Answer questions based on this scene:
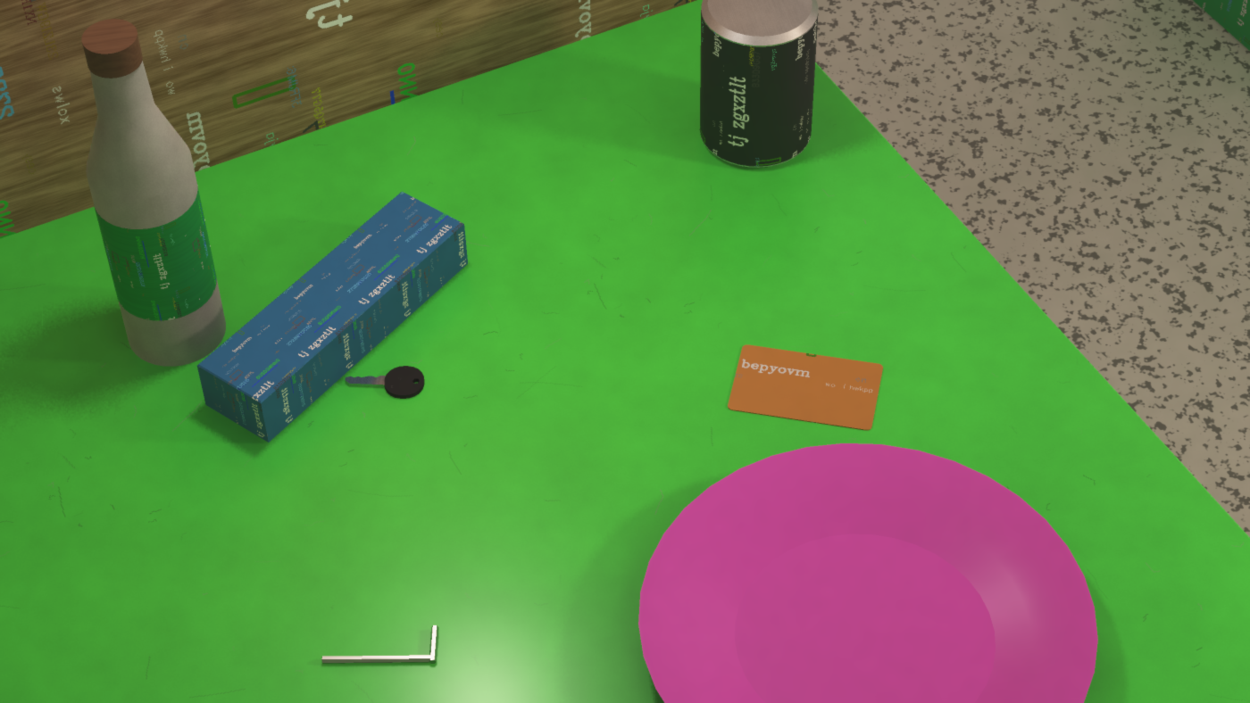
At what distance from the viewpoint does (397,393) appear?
136.3 cm

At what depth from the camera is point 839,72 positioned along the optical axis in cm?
275.7

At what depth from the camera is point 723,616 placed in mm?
1243

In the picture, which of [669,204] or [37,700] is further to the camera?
[669,204]

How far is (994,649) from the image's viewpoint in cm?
122.8

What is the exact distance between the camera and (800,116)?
147.8cm

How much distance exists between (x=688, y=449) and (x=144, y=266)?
1.094ft

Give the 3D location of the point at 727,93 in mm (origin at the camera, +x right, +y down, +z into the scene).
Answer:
(65, -165, 1456)

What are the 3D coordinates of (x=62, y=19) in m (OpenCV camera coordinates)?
(-0.339, -0.200, 1.377)

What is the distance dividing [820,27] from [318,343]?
158.0 centimetres

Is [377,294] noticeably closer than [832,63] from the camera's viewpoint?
Yes

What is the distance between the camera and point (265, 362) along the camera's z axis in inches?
52.65

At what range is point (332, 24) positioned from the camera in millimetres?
1479

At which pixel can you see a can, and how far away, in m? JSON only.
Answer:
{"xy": [757, 78], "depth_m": 1.439}

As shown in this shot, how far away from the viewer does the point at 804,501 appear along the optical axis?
1290mm

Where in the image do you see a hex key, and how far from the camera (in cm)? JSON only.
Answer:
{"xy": [391, 658], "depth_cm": 123.1}

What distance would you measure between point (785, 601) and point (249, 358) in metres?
0.347

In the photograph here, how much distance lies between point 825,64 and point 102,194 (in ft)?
5.230
